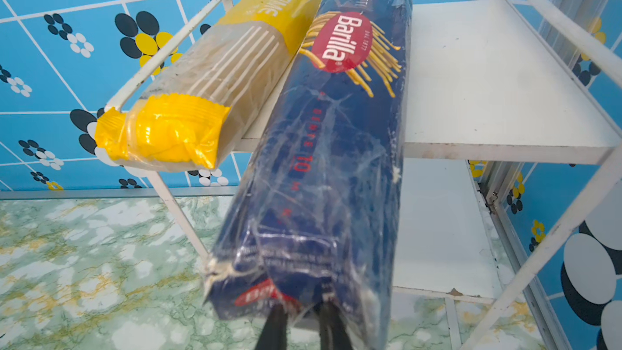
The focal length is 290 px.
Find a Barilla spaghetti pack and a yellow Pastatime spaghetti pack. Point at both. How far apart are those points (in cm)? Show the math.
Barilla spaghetti pack: at (307, 241), depth: about 8.4 cm
Yellow Pastatime spaghetti pack: at (181, 129), depth: about 14.3 cm
Gap across the image: about 6.9 cm
Depth gap = 14.3 - 8.4 = 5.9 cm
Distance = sqrt(gap across the image^2 + depth gap^2) = sqrt(6.9^2 + 5.9^2) = 9.1 cm
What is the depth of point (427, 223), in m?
0.321
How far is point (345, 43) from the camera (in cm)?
15.5
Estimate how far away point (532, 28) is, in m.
0.236
